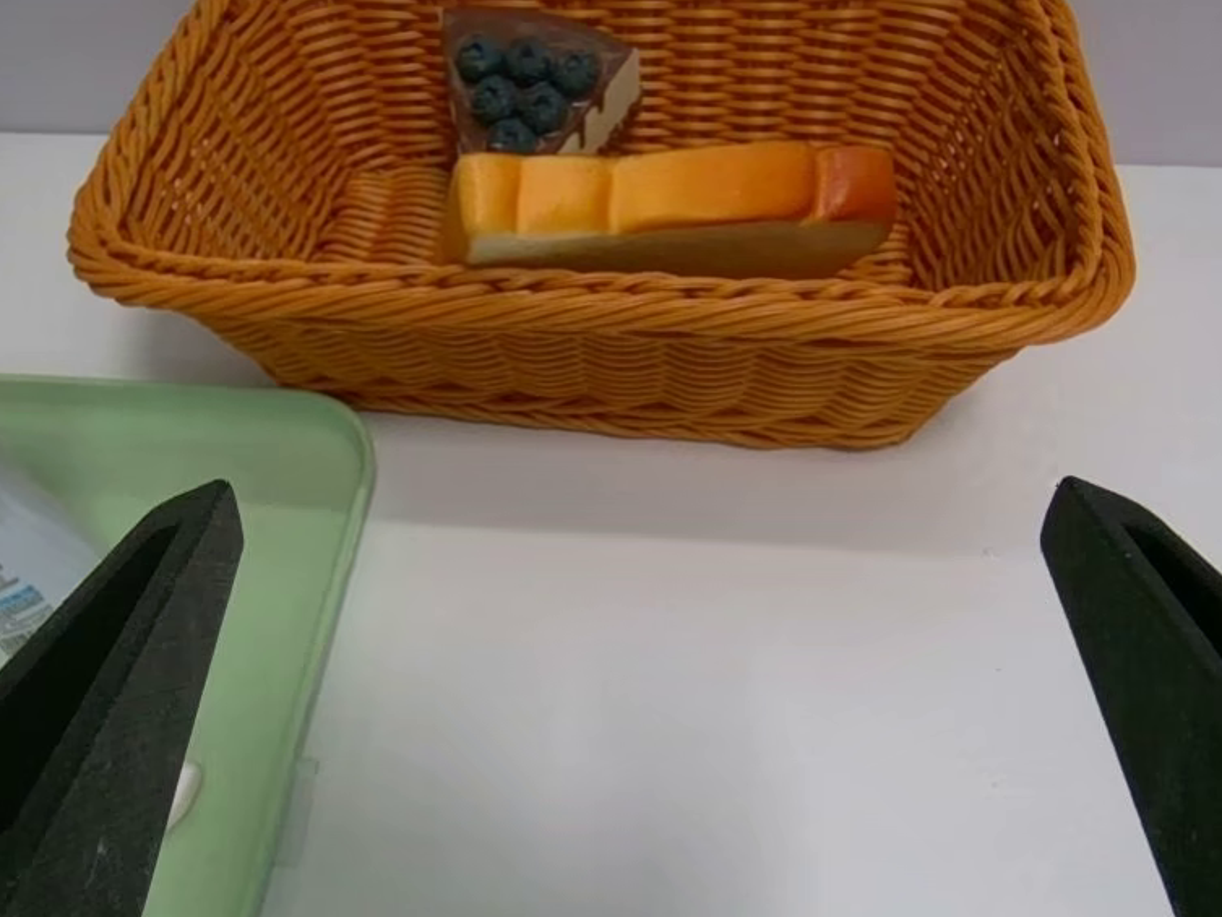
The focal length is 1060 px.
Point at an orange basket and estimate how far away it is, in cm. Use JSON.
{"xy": [260, 200], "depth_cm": 38.4}
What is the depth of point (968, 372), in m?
0.299
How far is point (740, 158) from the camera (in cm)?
27.7
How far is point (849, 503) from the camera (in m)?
0.342
